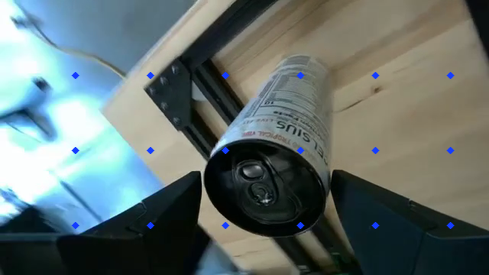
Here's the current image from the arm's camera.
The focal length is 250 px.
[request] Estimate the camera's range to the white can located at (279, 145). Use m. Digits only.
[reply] 0.091
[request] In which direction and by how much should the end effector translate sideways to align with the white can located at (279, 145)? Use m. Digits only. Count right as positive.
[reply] +0.002
